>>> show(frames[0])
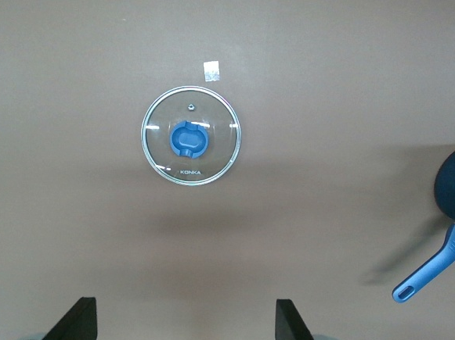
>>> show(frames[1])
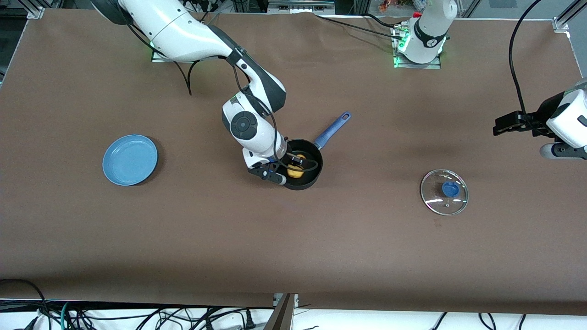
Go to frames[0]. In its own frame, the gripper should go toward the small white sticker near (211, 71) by 18 mm right and 228 mm up.
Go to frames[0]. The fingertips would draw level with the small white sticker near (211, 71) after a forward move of 356 mm.
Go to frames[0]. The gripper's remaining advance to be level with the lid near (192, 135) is 331 mm.
